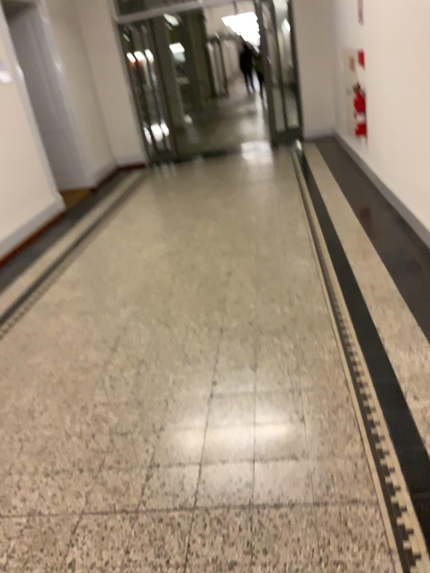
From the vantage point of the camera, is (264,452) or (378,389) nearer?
(264,452)

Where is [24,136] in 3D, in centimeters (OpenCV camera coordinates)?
(-196, -149, 498)

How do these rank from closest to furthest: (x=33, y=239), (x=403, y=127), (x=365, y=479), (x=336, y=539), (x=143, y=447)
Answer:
(x=336, y=539)
(x=365, y=479)
(x=143, y=447)
(x=403, y=127)
(x=33, y=239)

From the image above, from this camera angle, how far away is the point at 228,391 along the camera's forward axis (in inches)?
84.1

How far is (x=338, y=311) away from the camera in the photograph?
2611mm

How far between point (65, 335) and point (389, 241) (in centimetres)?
232

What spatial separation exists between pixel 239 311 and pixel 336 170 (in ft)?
8.94

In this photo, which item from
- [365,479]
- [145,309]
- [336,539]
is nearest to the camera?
[336,539]

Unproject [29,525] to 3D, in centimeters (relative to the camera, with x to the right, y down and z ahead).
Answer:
(-66, 88, 171)

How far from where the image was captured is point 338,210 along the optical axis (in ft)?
13.1

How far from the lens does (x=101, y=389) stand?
2320 millimetres

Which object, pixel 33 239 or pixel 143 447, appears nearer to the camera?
pixel 143 447

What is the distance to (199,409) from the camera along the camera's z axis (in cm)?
205

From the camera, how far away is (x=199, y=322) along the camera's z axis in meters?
2.78

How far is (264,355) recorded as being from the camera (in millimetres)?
2363

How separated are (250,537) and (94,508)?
576 millimetres

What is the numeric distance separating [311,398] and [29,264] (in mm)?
3264

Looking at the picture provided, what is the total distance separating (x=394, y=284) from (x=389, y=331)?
77 centimetres

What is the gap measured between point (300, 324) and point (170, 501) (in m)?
1.26

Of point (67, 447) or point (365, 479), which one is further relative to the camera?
point (67, 447)

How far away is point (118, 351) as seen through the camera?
103 inches

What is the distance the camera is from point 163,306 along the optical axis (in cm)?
305

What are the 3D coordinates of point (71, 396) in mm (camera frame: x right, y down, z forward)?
(-688, 561, 2322)
